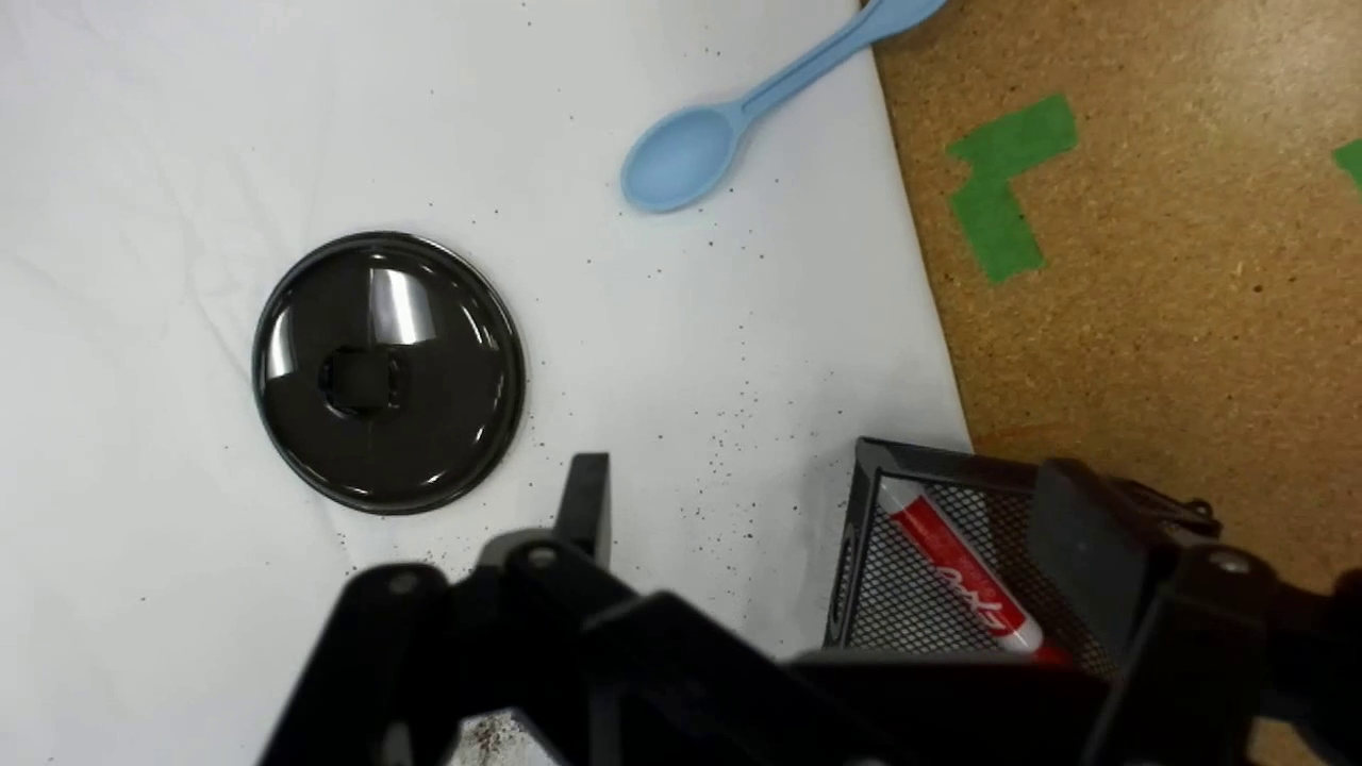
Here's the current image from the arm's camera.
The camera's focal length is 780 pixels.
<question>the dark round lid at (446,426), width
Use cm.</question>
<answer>12.1 cm.</answer>
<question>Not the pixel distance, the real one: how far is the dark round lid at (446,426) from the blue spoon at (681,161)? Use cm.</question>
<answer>14.8 cm.</answer>
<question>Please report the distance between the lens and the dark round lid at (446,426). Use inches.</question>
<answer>13.1 in.</answer>
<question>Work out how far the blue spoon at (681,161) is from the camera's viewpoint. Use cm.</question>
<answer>31.3 cm.</answer>
